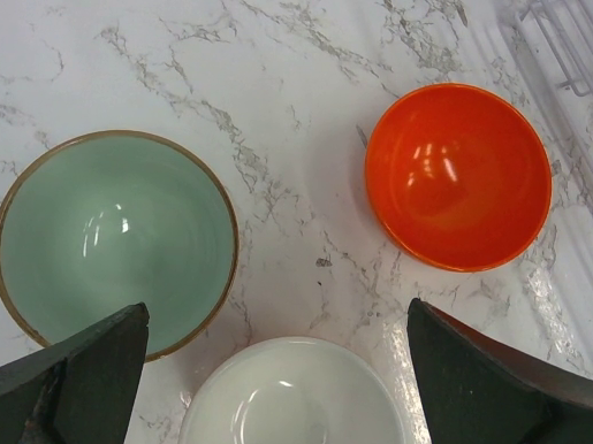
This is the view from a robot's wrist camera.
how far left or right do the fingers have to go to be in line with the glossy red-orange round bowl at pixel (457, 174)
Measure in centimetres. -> Roughly 11.6 centimetres to the right.
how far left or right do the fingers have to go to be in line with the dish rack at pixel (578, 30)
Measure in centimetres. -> Roughly 23.5 centimetres to the right.
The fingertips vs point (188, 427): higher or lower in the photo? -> In the photo, the fingertips appear higher than point (188, 427).
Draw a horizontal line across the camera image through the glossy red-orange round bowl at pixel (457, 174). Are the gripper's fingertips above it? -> No.
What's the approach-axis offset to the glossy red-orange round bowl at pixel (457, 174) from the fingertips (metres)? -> About 0.146 metres.
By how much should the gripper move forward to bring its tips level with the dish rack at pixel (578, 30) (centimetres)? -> Estimated 27.8 centimetres.
